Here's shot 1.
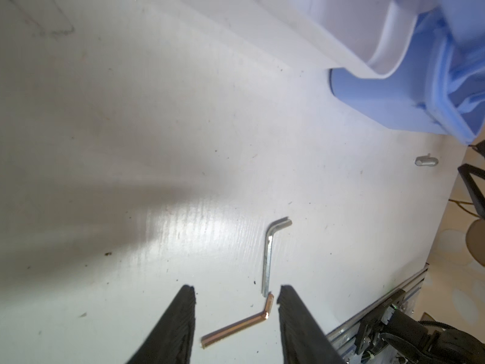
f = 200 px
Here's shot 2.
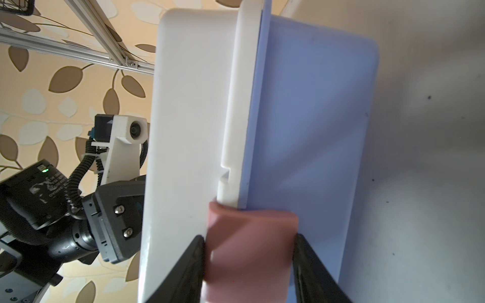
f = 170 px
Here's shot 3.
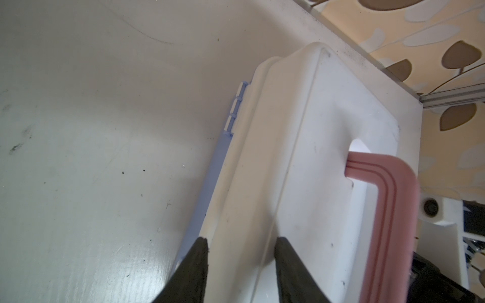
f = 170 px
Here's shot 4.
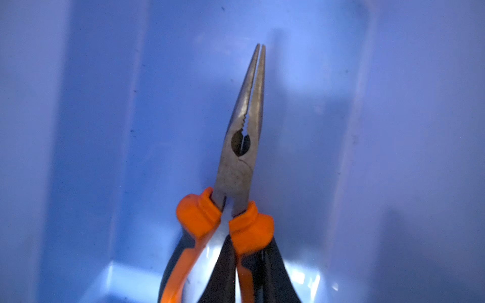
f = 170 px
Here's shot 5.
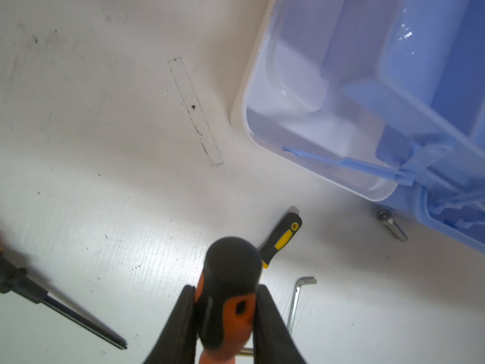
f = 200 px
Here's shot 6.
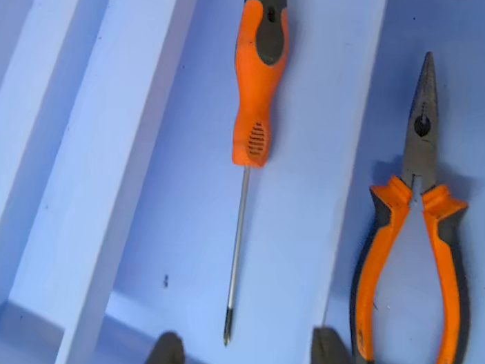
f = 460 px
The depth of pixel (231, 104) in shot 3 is 22.1 cm.
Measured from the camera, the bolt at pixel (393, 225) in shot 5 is 27.2 cm away.
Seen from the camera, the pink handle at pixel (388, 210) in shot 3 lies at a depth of 9.0 cm.
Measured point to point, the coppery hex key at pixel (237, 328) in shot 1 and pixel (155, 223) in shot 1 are 12.2 cm apart.
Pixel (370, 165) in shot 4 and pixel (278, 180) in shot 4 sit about 5.2 cm from each other.
